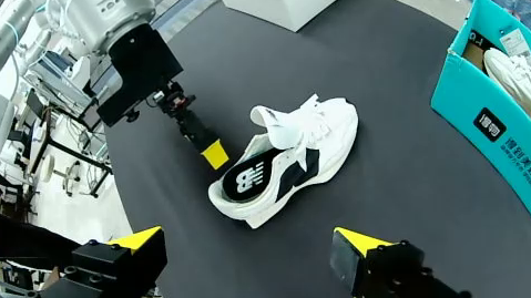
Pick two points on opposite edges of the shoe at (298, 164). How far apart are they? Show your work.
Real span ≈ 14.8 cm
Endpoints: (251, 138), (327, 180)
Apparent span = √((327 − 251)² + (180 − 138)²) = 87 px
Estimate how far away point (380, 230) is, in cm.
31.9
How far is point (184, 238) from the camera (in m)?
0.457
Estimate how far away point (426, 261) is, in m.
0.263
